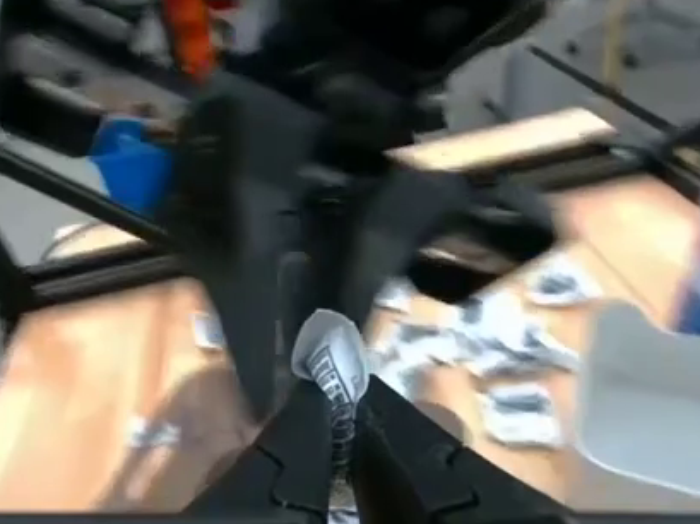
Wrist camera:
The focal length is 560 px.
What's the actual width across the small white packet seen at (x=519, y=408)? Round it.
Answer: 0.05 m.
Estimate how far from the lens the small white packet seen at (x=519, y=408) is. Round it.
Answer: 0.40 m.
